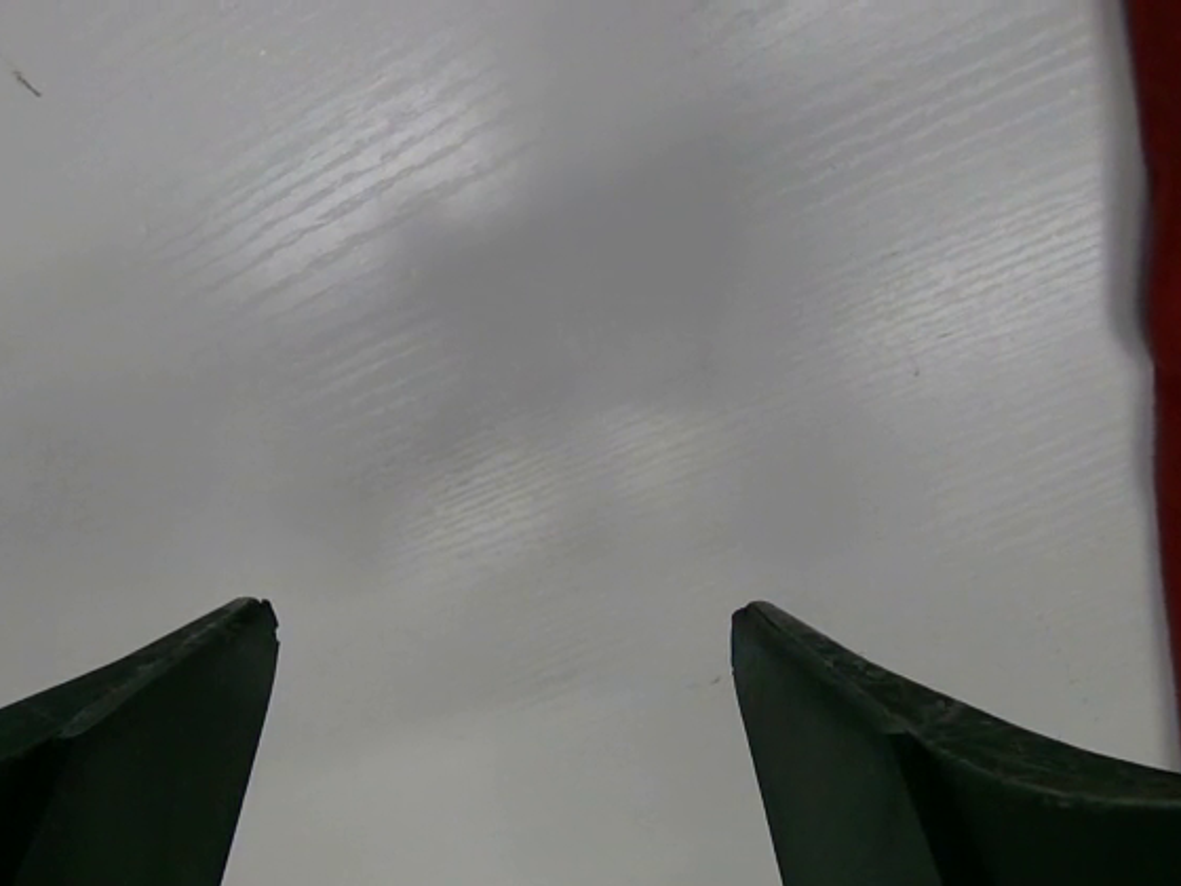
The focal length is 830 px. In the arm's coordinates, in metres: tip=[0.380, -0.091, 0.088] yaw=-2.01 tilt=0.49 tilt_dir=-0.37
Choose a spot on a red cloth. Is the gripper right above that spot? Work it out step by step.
Red cloth: pixel (1169, 142)
Spot straight below the gripper: (523, 472)
Error right in the image ≈ 0.139 m
Error up in the image ≈ 0.078 m
Image right, in the arm's axes = (cos(yaw), sin(yaw)) = (cos(-2.01), sin(-2.01)) = (-0.425, -0.905)
Image up, in the arm's axes = (-sin(yaw), cos(yaw)) = (0.905, -0.425)
Move = error right · image right + error up · image up = 0.139 · (-0.425, -0.905) + 0.078 · (0.905, -0.425) = (0.012, -0.159) m
Target = tip + move = (0.380, -0.091) + (0.012, -0.159) = (0.392, -0.250) m
Distance to move = √(0.012² + (-0.159)²) = 0.159 m
Lined up (within 0.02 m)? 0.159 ≥ 0.02, so no
